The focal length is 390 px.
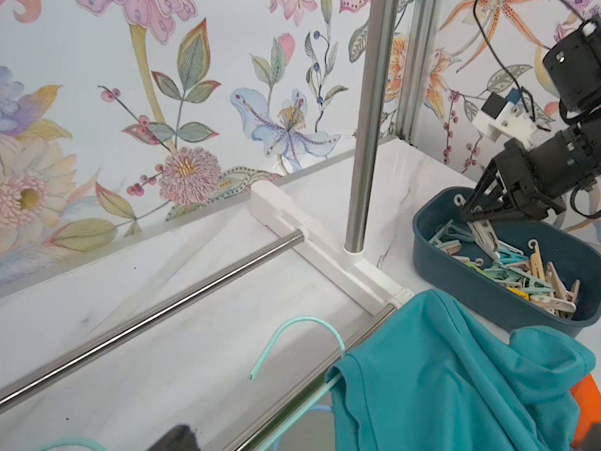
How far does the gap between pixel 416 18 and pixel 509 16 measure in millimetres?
180

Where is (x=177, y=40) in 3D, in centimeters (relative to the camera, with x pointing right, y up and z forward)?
(-13.9, 21.0, 52.3)

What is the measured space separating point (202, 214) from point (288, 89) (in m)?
0.23

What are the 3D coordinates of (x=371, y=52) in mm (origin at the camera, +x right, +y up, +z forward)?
(62, 138, 327)

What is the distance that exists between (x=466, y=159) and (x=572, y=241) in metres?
0.35

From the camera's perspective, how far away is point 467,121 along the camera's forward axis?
0.74 metres

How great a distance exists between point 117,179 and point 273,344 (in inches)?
11.37

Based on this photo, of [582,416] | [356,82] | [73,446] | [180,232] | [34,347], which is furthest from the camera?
[356,82]

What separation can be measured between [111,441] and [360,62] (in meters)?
0.63

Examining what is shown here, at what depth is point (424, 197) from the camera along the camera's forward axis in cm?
64.1

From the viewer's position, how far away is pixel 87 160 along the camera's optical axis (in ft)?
1.73

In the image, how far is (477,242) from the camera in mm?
534

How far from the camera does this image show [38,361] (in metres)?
0.43

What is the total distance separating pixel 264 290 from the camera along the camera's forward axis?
1.600ft

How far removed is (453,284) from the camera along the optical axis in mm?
455

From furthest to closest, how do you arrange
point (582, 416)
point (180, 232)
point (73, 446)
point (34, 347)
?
point (180, 232)
point (34, 347)
point (73, 446)
point (582, 416)

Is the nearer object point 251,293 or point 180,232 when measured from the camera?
point 251,293

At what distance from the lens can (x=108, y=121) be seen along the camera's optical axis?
521mm

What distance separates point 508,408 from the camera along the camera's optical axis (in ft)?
0.75

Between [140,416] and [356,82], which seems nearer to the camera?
[140,416]

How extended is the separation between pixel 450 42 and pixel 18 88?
2.111ft

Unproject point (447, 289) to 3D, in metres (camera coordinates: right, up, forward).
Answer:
(0.188, -0.076, 0.468)
